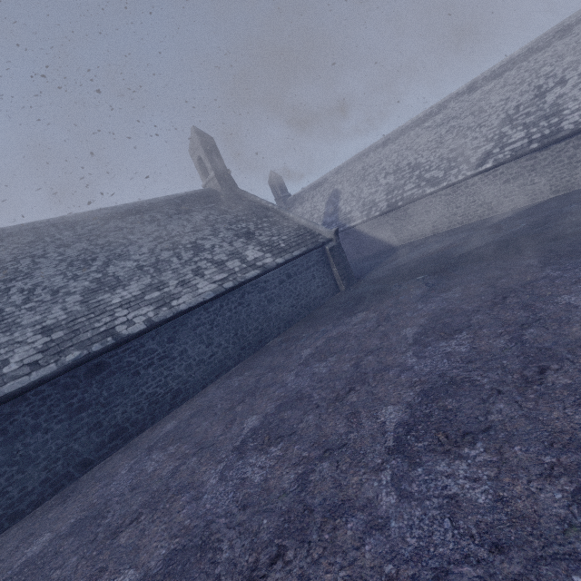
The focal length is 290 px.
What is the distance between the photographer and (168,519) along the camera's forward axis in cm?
494

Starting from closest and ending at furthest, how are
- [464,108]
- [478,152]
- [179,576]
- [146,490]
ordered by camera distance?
[179,576] < [146,490] < [478,152] < [464,108]

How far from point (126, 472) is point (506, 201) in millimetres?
22305

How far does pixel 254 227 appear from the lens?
1593 cm

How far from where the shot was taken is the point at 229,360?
36.9ft

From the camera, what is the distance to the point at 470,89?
21.3 m

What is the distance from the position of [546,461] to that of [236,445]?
5172mm

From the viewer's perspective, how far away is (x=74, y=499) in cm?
689

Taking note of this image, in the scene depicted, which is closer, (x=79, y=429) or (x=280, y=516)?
(x=280, y=516)

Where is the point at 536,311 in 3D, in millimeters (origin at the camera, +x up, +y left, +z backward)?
(-454, -5250, -6188)

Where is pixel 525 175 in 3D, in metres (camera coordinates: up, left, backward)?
(6.55, -13.38, -16.56)

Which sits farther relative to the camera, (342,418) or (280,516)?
(342,418)

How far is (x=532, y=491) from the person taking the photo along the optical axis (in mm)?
3064

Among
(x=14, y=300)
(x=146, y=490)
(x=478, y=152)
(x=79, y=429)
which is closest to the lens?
(x=146, y=490)

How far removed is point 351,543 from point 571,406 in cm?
331

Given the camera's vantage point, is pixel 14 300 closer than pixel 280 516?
No

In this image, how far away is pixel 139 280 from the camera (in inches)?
438

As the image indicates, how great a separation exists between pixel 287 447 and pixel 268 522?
1.43 metres

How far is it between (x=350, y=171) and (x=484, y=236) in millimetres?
17626

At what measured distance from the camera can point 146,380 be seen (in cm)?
931

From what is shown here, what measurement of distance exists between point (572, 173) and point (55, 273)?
80.8ft

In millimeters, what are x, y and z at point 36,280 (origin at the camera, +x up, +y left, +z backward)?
(373, 9069, -10383)

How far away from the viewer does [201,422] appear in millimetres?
7953
